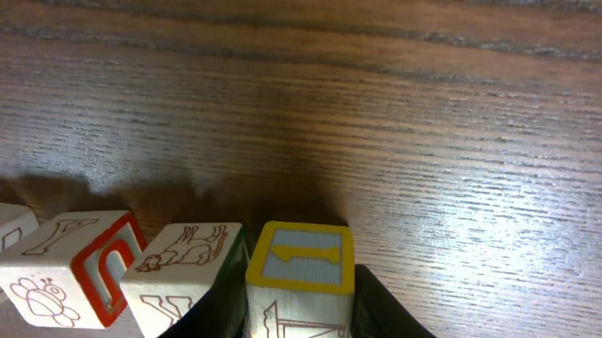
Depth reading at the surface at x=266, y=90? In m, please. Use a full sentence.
The surface at x=266, y=90 has a depth from the camera of 0.09 m.
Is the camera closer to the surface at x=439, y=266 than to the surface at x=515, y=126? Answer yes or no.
no
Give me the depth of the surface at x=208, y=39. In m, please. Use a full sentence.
Along the camera's viewing axis, the surface at x=208, y=39 is 0.09 m out.
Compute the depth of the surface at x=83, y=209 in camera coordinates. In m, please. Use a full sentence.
The depth of the surface at x=83, y=209 is 0.12 m.
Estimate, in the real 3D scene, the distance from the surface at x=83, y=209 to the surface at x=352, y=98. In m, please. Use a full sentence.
The straight-line distance between the surface at x=83, y=209 and the surface at x=352, y=98 is 0.11 m.
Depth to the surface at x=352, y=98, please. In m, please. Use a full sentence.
The camera's distance to the surface at x=352, y=98 comes out to 0.09 m.
